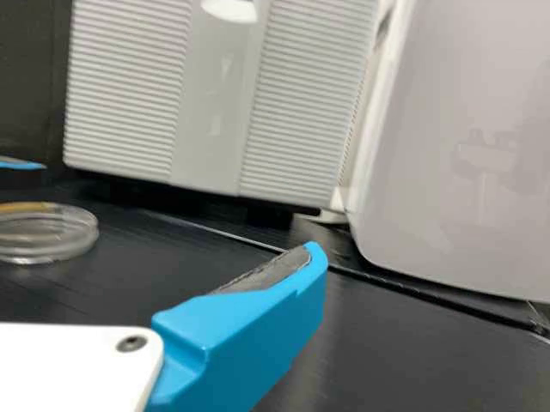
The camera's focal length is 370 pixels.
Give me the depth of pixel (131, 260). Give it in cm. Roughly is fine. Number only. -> 34
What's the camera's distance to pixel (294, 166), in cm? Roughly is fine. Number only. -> 48
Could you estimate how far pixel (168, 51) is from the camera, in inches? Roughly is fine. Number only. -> 17
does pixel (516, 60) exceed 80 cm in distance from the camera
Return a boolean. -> False
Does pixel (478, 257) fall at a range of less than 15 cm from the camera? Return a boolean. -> False
